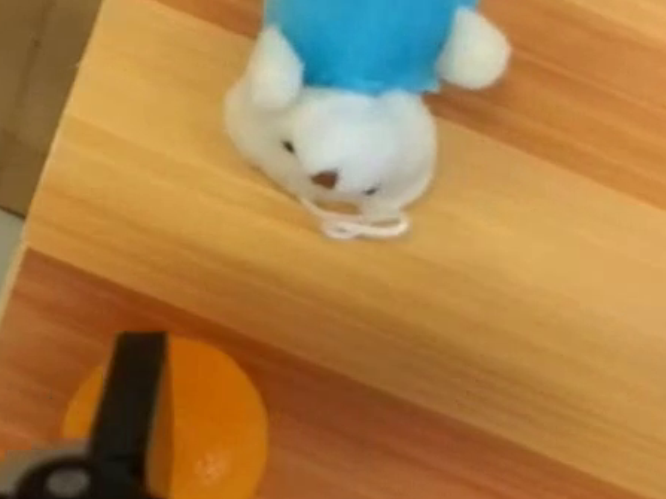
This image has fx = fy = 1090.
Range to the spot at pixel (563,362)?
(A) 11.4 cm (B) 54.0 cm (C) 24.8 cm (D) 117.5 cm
(C) 24.8 cm
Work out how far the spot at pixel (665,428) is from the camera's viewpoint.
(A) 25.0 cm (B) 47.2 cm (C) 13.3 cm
(A) 25.0 cm
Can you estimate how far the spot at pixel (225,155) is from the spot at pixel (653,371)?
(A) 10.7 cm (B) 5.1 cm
(A) 10.7 cm
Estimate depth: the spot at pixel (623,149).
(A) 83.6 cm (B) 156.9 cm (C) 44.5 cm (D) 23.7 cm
(D) 23.7 cm
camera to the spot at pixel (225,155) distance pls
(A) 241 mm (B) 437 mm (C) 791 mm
(A) 241 mm
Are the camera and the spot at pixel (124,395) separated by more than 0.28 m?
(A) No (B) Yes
(A) No
